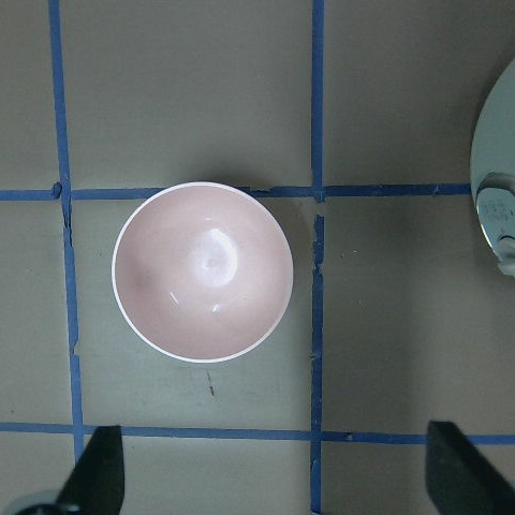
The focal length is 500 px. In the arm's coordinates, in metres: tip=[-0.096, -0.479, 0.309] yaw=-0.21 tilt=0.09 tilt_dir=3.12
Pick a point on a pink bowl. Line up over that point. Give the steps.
Pink bowl: at (202, 256)
Going straight down, the gripper lands at: (274, 287)
Offset right in the image ≈ -0.067 m
Offset up in the image ≈ 0.022 m
Image right, in the arm's axes = (cos(yaw), sin(yaw)) = (cos(-0.21), sin(-0.21)) = (0.978, -0.208)
Image up, in the arm's axes = (-sin(yaw), cos(yaw)) = (0.208, 0.978)
Move = offset right * image right + offset up * image up = -0.067 * (0.978, -0.208) + 0.022 * (0.208, 0.978) = (-0.061, 0.035) m
Goal = tip + move = (-0.096, -0.479) + (-0.061, 0.035) = (-0.157, -0.444) m
Length of the move = sqrt((-0.061)^2 + 0.035^2) = 0.070 m
Lined up before the move (within 0.02 m)? 0.070 >= 0.02, so no
